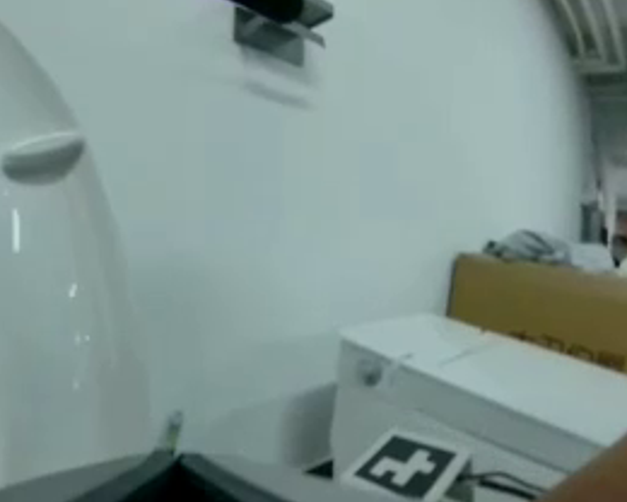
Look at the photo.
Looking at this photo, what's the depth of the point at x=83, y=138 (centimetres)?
16.2cm
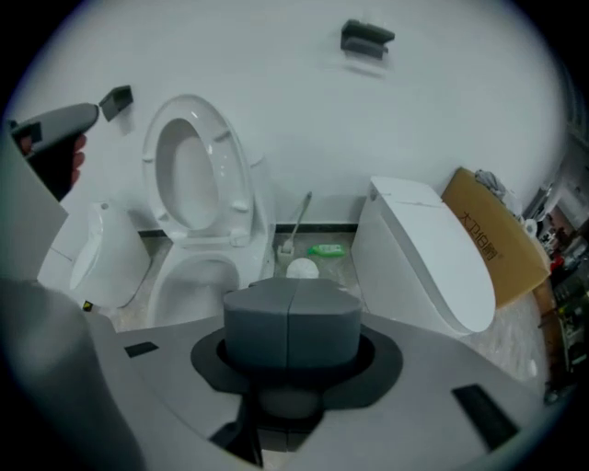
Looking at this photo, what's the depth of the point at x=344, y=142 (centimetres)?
54.6cm
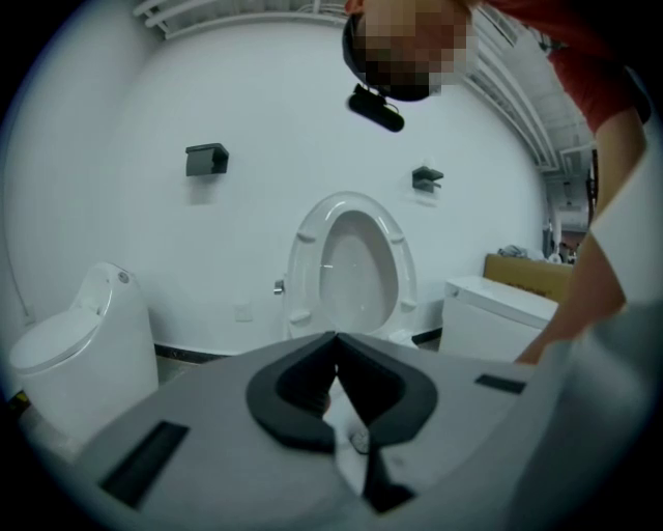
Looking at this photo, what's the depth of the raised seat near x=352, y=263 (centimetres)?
44.0cm
